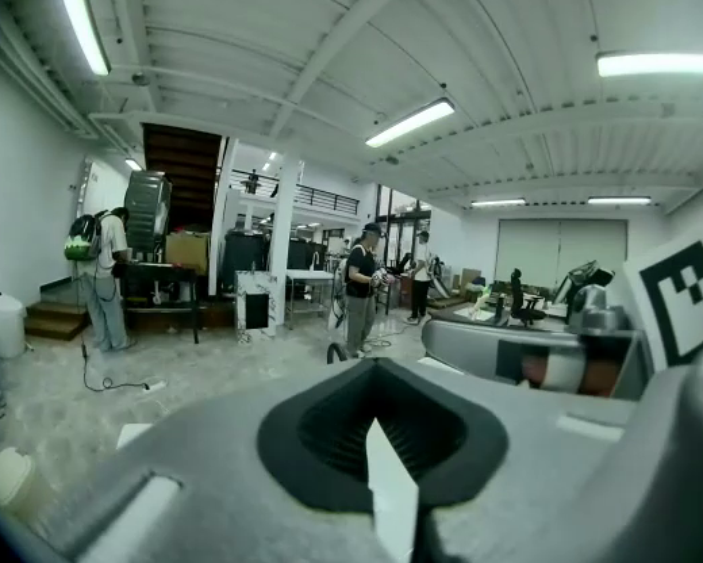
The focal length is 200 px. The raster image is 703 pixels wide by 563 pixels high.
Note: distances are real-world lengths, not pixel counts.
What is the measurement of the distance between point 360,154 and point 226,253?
2.682 m

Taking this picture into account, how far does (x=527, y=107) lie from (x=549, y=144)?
33.95 inches

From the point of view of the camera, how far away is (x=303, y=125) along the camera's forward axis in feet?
7.701

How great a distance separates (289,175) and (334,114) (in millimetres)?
1095

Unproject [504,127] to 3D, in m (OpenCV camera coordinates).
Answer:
(1.685, -1.696, 1.511)

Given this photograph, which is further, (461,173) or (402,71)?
(461,173)

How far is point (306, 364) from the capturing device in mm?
2104

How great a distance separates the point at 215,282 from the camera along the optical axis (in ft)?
8.906

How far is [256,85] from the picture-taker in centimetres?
154.9

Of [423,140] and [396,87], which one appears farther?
[423,140]

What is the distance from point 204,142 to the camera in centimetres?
242.7

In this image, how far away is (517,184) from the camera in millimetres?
2857

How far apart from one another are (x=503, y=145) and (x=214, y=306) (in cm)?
451.8

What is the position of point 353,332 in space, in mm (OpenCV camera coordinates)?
(16, 543, 2170)

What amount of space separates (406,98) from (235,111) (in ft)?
7.208

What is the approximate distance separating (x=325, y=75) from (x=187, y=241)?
2.478m

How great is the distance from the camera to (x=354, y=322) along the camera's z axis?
6.975 feet

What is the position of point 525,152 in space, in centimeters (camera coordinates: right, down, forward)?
(242.6, -179.0, 191.9)

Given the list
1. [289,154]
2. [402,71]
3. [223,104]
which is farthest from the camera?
[289,154]

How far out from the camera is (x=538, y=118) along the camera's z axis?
117.7 centimetres

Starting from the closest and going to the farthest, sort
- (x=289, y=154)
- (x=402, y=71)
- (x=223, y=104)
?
(x=402, y=71) < (x=223, y=104) < (x=289, y=154)

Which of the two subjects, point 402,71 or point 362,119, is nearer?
point 402,71

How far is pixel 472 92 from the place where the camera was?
49.76 inches
